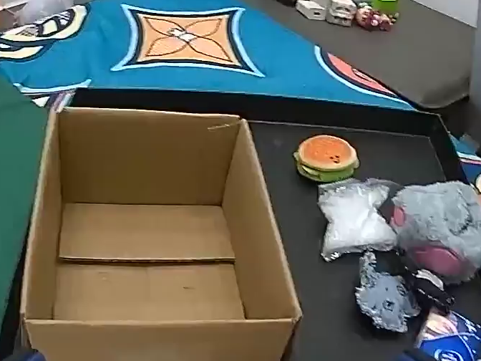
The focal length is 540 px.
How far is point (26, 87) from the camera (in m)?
0.61
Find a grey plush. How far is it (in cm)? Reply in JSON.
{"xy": [441, 226], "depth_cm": 42.4}
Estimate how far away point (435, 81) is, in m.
0.78
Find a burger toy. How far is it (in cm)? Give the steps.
Location: (326, 157)
Edges: (294, 163), (357, 153)
Span in pixels = sqrt((357 - 294)^2 + (163 - 153)^2) = 64 px
True span ≈ 6.5 cm
Distance = focal length * true span / span in pixels = 540 * 6.5 / 64 = 54.8 cm
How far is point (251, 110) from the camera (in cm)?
57.8
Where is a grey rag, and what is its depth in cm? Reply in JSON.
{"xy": [385, 298], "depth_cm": 41.8}
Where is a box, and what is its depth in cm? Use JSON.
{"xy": [152, 242], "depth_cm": 44.0}
